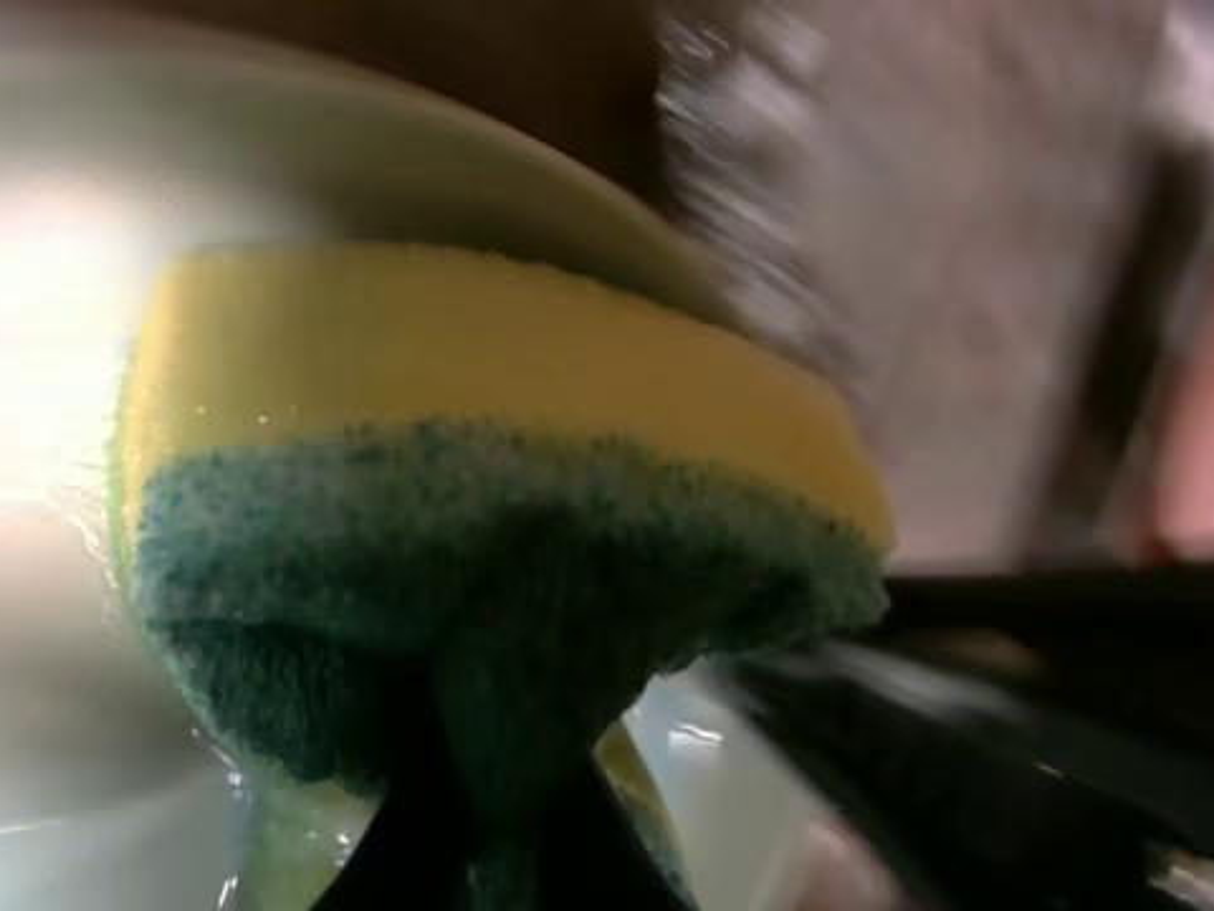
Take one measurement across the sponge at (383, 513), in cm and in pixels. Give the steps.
Real span ≈ 8.5 cm
Edges: (114, 449), (854, 627)
Span in the image = √((854 − 114)² + (627 − 449)²) = 761 px
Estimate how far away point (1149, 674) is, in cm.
7.8
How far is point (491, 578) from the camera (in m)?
0.08
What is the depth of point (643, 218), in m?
0.10
